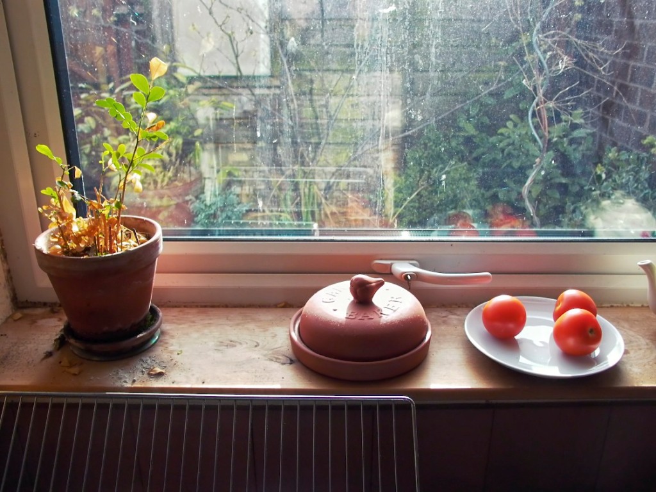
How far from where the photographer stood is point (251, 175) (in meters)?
1.04

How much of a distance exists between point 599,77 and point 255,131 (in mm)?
620

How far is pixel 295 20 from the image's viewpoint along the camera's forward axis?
3.13 ft

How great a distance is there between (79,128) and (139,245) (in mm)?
282

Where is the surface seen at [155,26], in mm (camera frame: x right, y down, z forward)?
(-295, -377, 955)

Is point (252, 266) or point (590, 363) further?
point (252, 266)

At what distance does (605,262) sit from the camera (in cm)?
108

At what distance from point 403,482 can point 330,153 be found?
2.00 ft

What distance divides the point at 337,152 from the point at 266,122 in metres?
0.14

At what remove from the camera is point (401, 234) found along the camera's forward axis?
1.08 m

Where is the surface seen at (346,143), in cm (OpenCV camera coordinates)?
(3, -19, 102)

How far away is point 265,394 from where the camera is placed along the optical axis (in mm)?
857

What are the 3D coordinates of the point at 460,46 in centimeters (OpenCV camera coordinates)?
(23, -35, 97)

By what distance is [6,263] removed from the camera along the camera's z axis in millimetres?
1040

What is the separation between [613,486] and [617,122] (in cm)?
66

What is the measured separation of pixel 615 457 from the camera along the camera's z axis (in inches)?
38.6

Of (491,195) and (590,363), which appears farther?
(491,195)

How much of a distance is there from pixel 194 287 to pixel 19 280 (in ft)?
1.08

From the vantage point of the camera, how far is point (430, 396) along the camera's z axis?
87cm

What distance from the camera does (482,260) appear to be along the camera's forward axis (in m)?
1.07
